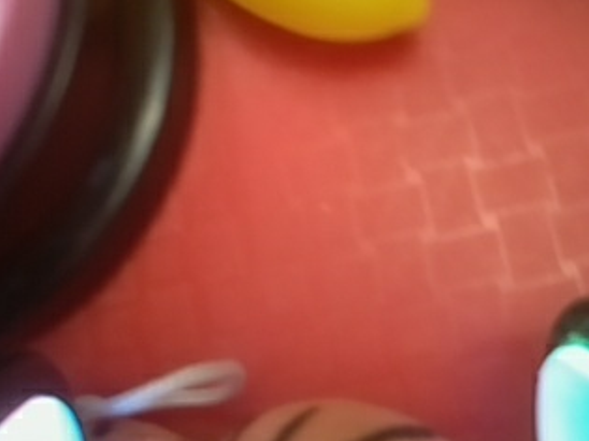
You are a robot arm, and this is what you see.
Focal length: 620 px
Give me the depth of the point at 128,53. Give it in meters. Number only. 0.078
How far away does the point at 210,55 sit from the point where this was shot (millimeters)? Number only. 90
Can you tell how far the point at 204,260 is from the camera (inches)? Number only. 3.3
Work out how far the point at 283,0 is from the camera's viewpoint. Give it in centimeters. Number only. 7.7
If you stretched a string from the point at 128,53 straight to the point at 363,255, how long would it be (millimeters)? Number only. 40
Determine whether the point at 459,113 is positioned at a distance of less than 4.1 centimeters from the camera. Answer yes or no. no
